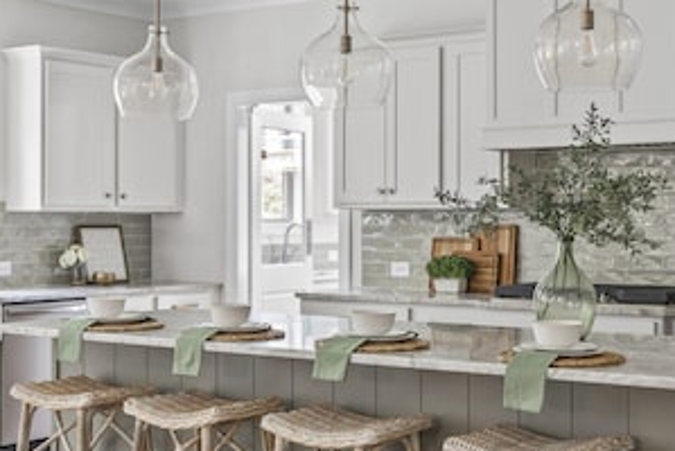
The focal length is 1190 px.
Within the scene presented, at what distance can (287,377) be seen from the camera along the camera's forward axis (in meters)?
4.07

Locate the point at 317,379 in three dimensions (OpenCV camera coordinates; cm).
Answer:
(-7, 52, 398)

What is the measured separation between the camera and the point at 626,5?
5.43 meters

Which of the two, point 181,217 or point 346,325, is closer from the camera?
point 346,325

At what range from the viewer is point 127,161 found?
290 inches

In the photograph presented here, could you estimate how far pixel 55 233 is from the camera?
7.32 metres

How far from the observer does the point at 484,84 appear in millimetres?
6090

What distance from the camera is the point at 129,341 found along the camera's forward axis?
4.12 m

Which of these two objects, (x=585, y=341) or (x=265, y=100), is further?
(x=265, y=100)

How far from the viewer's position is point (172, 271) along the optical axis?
25.7 feet

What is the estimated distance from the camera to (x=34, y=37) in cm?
717

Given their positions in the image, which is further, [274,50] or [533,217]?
[274,50]

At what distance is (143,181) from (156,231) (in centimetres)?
57

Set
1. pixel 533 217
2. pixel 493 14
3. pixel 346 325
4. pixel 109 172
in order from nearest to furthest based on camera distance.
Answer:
pixel 533 217
pixel 346 325
pixel 493 14
pixel 109 172

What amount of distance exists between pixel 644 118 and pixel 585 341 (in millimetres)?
2109

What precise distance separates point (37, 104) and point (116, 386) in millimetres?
2899

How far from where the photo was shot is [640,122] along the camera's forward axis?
5.40 metres

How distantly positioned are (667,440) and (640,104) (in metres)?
2.48

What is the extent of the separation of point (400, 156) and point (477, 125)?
1.62 ft

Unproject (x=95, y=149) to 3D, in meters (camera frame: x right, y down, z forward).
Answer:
(-1.44, -0.45, 7.17)

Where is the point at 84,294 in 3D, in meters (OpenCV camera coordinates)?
(-1.38, 0.38, 6.59)

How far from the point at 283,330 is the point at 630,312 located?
1870 millimetres

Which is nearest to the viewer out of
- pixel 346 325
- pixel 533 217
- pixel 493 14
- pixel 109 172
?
pixel 533 217
